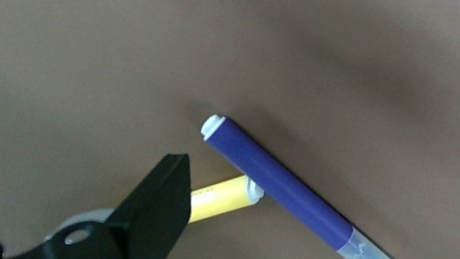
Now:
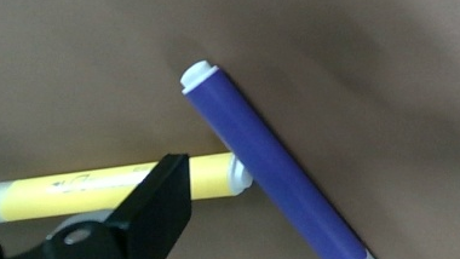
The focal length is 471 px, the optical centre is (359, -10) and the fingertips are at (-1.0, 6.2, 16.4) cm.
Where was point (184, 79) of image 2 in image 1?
[203, 130]
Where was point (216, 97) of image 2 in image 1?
[228, 140]
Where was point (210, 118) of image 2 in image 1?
[225, 153]
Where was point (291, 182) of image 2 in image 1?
[293, 192]
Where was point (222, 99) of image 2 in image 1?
[233, 141]
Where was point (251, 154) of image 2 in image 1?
[260, 176]
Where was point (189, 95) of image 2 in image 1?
[208, 140]
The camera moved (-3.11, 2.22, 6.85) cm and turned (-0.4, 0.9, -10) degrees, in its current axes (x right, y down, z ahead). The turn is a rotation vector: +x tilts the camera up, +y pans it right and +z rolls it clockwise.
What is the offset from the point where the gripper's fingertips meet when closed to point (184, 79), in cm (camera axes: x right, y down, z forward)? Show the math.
In image 1: (203, 130)
Lens distortion: small
With the camera's turn undone = (203, 130) rotated by (0.4, -0.9, 10) degrees = (173, 97)
Shift in y = 97 − 79 = 18 px
Pixels from centre = 97 − (-10) = 107 px
Depth = (focal length × move down − pixels from centre × move ahead) / shift = (471 × 2.22 − 107 × 6.85) / 18 = (1045.62 − 732.95) / 18 = 312.67 / 18 = 17.4 cm
Right of the camera = (x − centre x) × depth / focal length = (184 − 359) × 17.4 / 471 = -6.5 cm
Down from the camera = (y − centre y) × depth / focal length = (79 − (-10)) × 17.4 / 471 = 3.3 cm
From the fingertips = (right, down, depth) − fingertips = (-6.5, 3.3, 17.4) − (-1.0, 6.2, 16.4) = (-5.5, -2.9, 1.0) cm
Between the fingers? no
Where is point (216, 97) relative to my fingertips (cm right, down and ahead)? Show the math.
In image 1: (228, 140)
Lens distortion: small
With the camera's turn undone = (228, 140) rotated by (0.4, -0.9, 10) degrees = (196, 111)
Shift in x = 196 − 216 = -20 px
Pixels from centre = 196 − 359 = -163 px
Depth = (focal length × move right − pixels from centre × move ahead) / shift = (471 × (-3.11) − (-163) × 6.85) / (-20) = (-1464.81 − (-1116.55)) / (-20) = -348.26 / (-20) = 17.4 cm
Right of the camera = (x − centre x) × depth / focal length = (216 − 359) × 17.4 / 471 = -5.3 cm
Down from the camera = (y − centre y) × depth / focal length = (97 − (-10)) × 17.4 / 471 = 4.0 cm
From the fingertips = (right, down, depth) − fingertips = (-5.3, 4.0, 17.4) − (-1.0, 6.2, 16.4) = (-4.3, -2.2, 1.0) cm
Between the fingers? no
